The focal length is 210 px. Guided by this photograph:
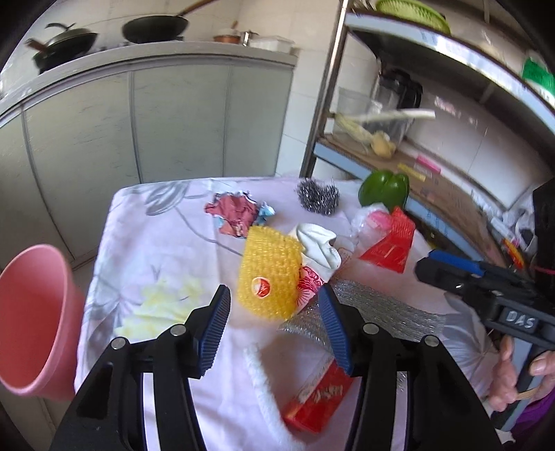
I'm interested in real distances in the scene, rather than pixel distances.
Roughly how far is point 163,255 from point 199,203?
0.341 feet

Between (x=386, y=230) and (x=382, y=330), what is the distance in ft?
0.59

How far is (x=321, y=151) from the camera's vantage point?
54.3 centimetres

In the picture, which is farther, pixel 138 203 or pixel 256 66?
pixel 256 66

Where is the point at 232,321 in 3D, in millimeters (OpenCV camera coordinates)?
(-41, 81, 188)

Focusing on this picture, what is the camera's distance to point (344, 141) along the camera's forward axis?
0.53 metres

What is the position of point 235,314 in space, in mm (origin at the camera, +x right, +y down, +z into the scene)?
(-39, 76, 195)

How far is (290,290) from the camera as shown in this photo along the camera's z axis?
17.1 cm

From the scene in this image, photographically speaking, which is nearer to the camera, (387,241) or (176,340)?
(176,340)

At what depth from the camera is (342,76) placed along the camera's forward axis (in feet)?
2.34

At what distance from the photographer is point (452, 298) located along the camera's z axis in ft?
0.77

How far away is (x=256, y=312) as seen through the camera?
187 mm

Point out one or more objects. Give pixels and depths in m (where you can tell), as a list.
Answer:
- yellow foam net (269, 272)
- cloth-covered table (156, 250): 0.231 m
- silver foil sheet (375, 312): 0.162 m
- white crumpled wrapper (319, 248): 0.169 m
- pink bin (31, 319)
- red packet (319, 399): 0.112 m

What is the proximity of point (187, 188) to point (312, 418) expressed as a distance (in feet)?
1.08

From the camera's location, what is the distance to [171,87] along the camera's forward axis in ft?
1.78

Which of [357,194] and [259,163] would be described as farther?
[259,163]

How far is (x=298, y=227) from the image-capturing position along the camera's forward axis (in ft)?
0.59

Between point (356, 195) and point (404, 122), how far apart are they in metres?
0.30
